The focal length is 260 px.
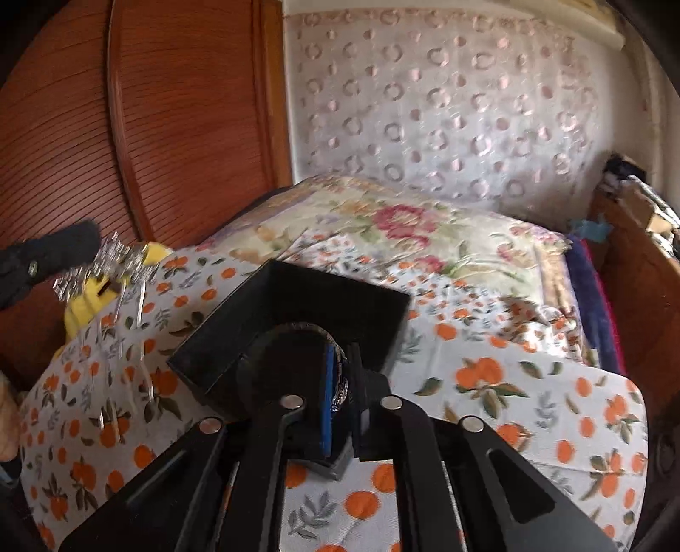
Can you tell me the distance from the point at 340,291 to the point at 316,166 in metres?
2.160

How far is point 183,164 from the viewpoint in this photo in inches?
29.81

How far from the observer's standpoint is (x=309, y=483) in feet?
0.433

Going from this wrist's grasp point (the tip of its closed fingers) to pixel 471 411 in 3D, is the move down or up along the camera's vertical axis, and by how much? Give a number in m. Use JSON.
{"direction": "down", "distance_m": 0.056}

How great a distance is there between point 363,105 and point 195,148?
138.3 cm

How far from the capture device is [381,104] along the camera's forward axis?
1558 mm

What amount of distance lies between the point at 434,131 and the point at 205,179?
4.999 feet

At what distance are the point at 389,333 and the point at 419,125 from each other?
6.189 ft

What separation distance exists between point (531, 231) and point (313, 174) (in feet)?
5.872

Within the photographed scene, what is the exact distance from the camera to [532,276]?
27.52 inches

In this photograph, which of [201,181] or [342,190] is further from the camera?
[342,190]

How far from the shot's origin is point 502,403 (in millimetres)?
160

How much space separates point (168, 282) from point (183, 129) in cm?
75.6

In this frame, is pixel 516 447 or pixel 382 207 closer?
pixel 516 447

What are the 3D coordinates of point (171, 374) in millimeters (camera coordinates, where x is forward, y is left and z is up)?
(196, 153, -81)

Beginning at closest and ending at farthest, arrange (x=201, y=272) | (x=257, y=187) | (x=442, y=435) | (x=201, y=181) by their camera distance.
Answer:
(x=442, y=435) → (x=201, y=272) → (x=201, y=181) → (x=257, y=187)

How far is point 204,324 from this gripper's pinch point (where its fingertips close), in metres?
0.105

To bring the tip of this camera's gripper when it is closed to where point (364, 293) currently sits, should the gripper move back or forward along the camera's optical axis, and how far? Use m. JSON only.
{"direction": "forward", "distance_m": 0.063}

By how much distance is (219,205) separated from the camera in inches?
39.00

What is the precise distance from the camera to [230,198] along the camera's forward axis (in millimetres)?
1033

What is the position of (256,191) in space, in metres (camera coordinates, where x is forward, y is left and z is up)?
(1.174, 0.399, 0.462)

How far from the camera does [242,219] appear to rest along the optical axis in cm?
91.0

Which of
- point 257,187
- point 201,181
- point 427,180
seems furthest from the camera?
point 427,180

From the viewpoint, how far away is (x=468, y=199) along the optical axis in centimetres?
171.2

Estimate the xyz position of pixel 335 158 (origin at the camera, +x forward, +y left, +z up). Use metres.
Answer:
(1.978, 0.024, 1.055)

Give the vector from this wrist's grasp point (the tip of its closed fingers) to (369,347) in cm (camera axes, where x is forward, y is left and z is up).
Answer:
(7.1, -2.3, -1.1)

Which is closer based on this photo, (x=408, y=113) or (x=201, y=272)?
(x=201, y=272)
